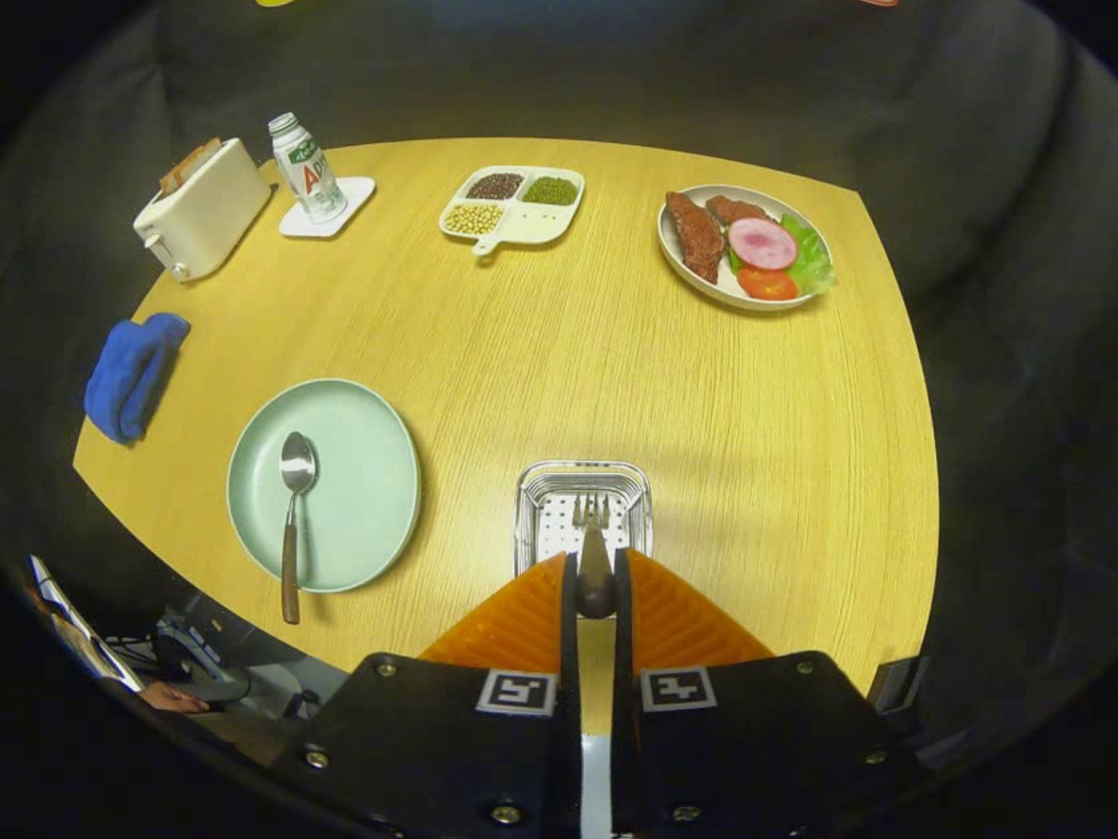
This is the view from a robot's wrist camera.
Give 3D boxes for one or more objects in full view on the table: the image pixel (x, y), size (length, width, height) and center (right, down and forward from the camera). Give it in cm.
light green plate: [359, 511]; [19.9, 19.7, 2.2]; [-21.2, 7.0, 33.1] cm

